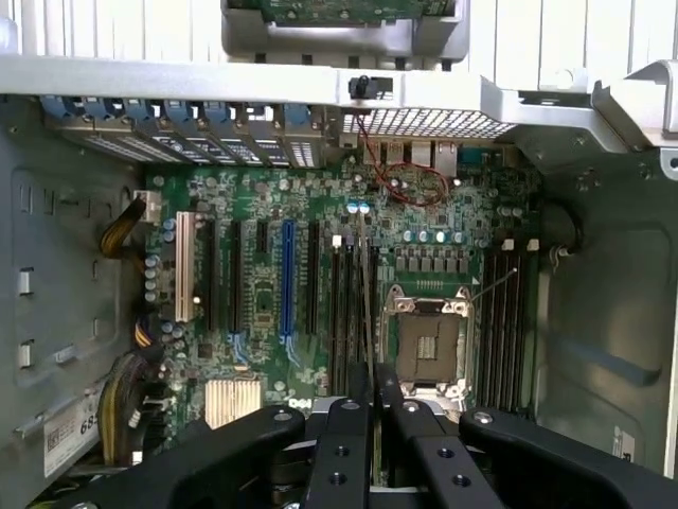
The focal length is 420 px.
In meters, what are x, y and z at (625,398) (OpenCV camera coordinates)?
(0.169, 0.082, 0.242)

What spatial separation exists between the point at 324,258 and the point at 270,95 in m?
0.17

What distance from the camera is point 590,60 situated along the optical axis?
0.36 metres

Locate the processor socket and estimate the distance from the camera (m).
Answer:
(430, 345), 0.347 m

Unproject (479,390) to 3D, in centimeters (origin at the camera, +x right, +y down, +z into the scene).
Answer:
(11.9, 11.0, 34.9)

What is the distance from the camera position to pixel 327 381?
0.35 metres

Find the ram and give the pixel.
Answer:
[366,286]

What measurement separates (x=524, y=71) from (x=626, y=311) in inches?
8.96

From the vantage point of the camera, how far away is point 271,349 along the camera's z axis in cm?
34.6

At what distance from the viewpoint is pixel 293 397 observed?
348 millimetres

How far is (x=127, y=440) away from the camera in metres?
0.27

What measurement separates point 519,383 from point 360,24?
12.73 inches

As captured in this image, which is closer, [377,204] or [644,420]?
[644,420]

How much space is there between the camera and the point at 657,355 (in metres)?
0.22

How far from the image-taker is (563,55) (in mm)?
363

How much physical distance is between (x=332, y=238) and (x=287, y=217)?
0.04 meters

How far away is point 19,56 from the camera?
180mm

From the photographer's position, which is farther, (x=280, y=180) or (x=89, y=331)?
(x=280, y=180)

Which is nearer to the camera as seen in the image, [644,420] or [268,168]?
[644,420]
